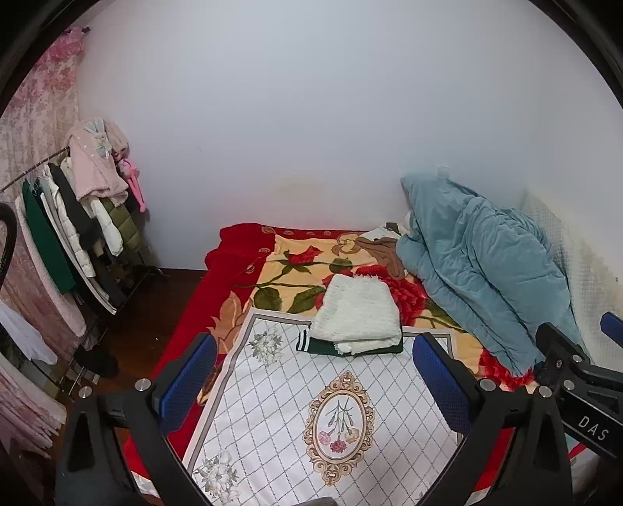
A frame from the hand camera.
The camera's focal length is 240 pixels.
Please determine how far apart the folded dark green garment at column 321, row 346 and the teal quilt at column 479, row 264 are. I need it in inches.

28.6

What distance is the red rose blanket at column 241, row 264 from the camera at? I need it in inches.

46.0

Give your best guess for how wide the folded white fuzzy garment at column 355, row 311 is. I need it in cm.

28.2

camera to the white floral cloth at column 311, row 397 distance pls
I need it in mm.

660

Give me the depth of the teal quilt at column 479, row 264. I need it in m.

0.826

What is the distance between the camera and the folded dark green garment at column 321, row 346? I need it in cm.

77.5

